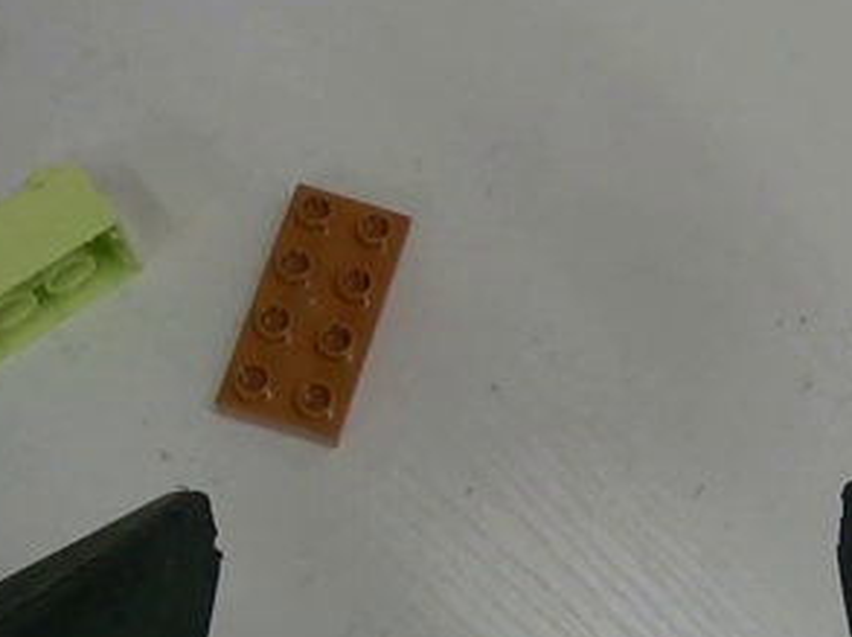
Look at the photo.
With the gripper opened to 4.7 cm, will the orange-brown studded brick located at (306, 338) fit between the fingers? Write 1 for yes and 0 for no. 1
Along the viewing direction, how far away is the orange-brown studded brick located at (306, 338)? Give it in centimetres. 29.0 cm
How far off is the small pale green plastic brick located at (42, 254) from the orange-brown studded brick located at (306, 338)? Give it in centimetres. 6.4 cm
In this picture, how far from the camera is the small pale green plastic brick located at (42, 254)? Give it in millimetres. 262 mm
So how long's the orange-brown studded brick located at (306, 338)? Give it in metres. 0.063 m
